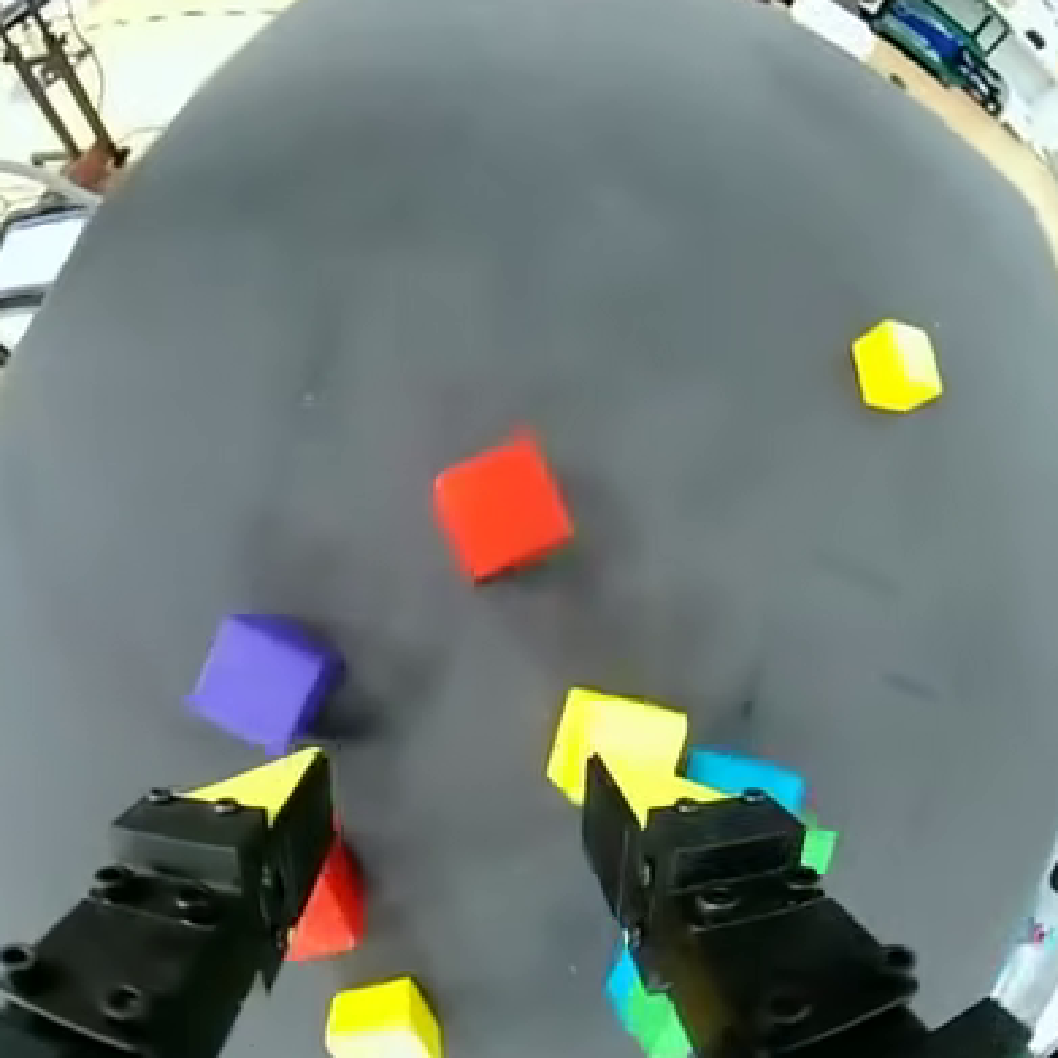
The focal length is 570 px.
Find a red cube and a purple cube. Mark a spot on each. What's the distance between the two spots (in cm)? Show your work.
Red cube: at (499, 501), depth ≈ 15.6 cm
Purple cube: at (263, 680), depth ≈ 14.4 cm
Difference in the image plane ≈ 8.0 cm
Depth difference = 15.6 − 14.4 = 1.2 cm
Total distance = √(difference in the image plane² + depth difference²) = √(8.0² + 1.2²) = 8.1 cm
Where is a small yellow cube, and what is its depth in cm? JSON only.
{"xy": [637, 734], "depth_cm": 15.1}
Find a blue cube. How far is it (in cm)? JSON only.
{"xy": [721, 772], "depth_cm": 16.4}
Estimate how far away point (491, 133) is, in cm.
20.9
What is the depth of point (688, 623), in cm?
18.7
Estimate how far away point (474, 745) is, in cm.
17.6
